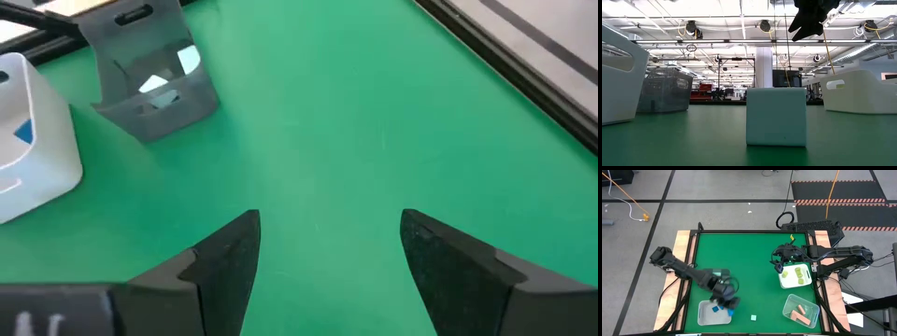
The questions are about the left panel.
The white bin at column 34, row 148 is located 14 in from the end effector's fingertips.
